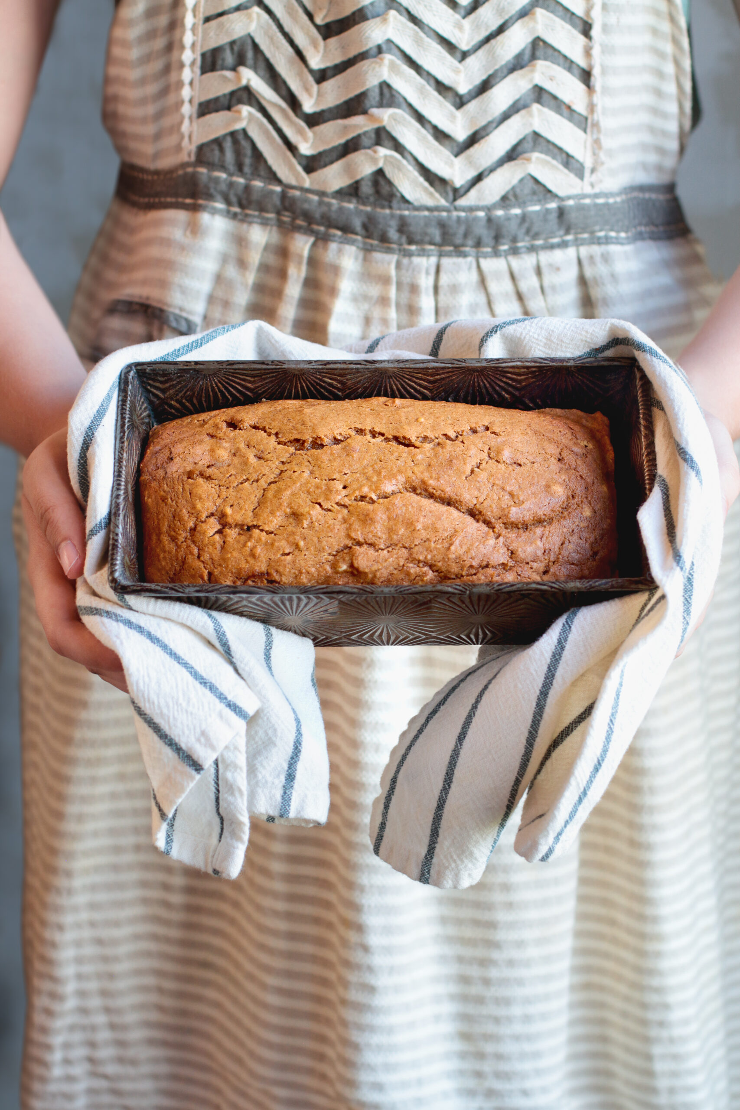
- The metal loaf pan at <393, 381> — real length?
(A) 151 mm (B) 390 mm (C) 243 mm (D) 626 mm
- C
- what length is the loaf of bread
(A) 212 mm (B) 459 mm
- A
